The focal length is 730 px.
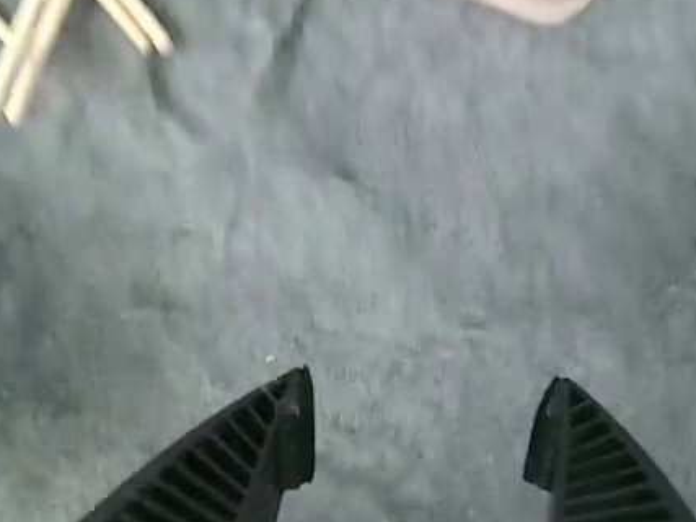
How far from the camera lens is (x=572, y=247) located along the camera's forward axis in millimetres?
255

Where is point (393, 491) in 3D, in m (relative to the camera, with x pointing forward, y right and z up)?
(0.262, 0.016, -0.083)

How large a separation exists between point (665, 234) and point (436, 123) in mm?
89

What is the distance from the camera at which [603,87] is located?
252 mm

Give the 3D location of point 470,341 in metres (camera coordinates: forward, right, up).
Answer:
(0.258, 0.043, -0.029)

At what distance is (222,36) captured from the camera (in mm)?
258

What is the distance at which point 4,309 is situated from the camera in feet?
0.874

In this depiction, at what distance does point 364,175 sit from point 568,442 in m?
0.160

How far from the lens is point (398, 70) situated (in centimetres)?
25.5

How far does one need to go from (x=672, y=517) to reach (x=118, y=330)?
8.34 inches

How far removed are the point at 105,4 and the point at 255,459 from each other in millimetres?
200

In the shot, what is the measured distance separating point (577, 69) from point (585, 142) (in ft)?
0.083

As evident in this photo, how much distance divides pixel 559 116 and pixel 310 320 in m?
0.112

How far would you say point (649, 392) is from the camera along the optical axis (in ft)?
0.838

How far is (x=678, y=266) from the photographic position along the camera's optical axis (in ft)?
0.830

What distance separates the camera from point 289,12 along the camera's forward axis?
0.839 ft

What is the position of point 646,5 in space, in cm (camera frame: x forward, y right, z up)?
(25.0, 10.2, 8.7)

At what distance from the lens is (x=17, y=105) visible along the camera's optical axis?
0.248m
